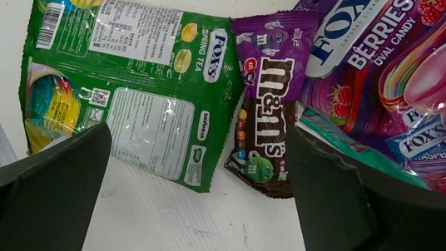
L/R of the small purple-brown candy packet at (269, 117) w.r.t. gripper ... Right.
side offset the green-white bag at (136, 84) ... 4.6 centimeters to the left.
